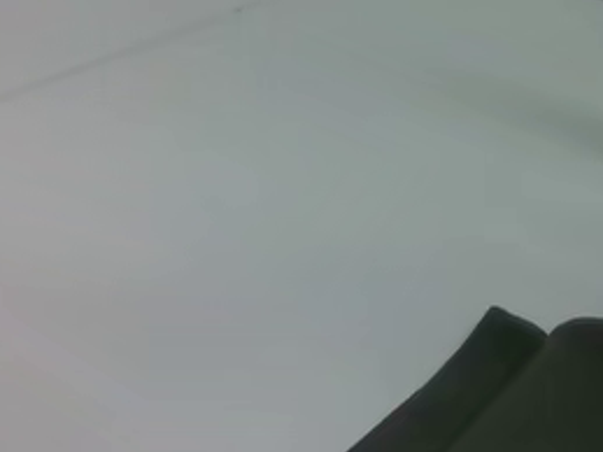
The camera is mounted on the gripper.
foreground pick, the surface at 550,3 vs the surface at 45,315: the surface at 45,315
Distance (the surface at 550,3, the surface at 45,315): 50cm
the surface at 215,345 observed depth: 49cm
